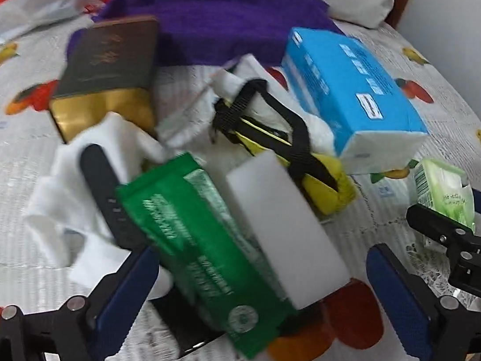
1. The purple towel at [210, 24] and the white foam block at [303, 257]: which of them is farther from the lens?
The purple towel
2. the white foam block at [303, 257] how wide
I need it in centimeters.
3.0 cm
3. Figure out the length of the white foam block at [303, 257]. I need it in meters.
0.079 m
